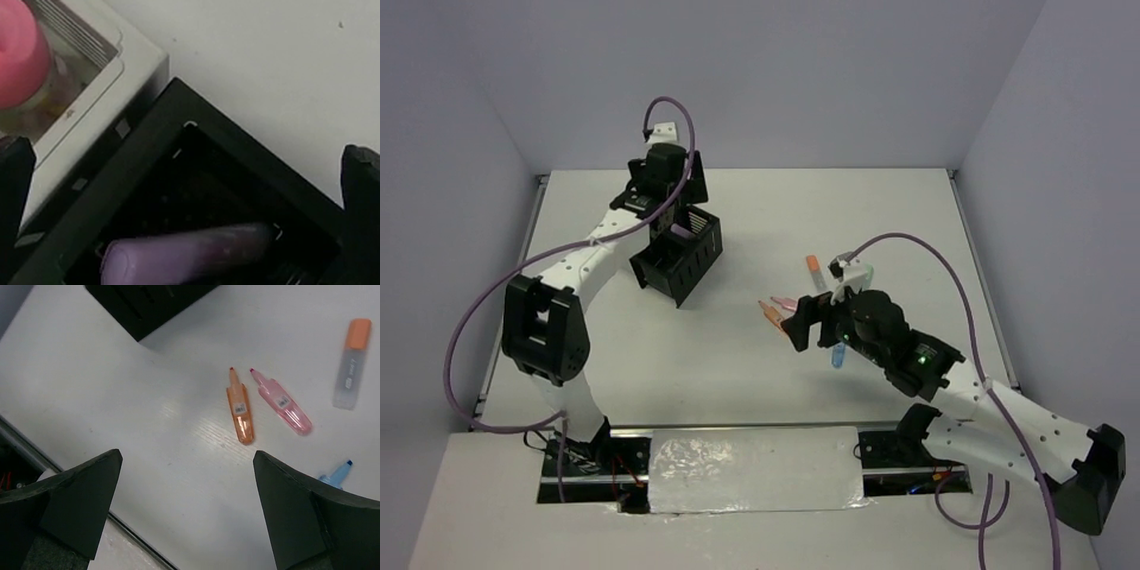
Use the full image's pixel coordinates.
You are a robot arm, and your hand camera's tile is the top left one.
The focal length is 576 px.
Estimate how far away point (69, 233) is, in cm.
20.9
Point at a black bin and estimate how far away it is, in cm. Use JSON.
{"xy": [133, 174], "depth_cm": 21.5}
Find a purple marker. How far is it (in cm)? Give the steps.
Position in the image: (184, 259)
Edge pixels: (185, 231), (192, 282)
Size in the image = √((192 − 185)² + (282 − 231)²) = 51 px
Actual size ≈ 2.3 cm
Distance = focal length × actual size ÷ size in the image = 576 × 2.3 ÷ 51 = 26.0 cm
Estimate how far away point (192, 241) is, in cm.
24.7
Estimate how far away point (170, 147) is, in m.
0.219
